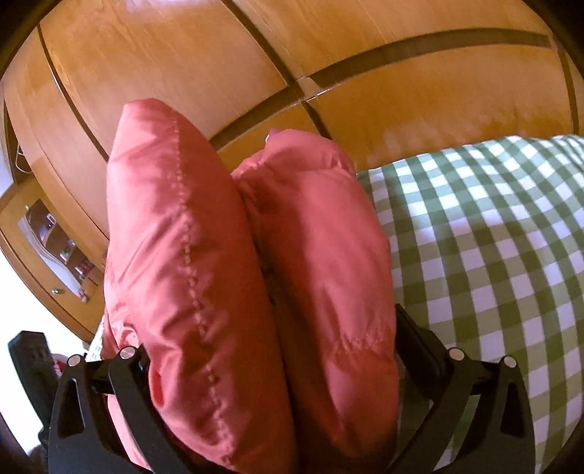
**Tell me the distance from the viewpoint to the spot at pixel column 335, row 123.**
0.236 m

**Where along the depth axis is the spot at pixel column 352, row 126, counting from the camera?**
0.233 m

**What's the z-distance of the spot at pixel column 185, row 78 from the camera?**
0.213 m

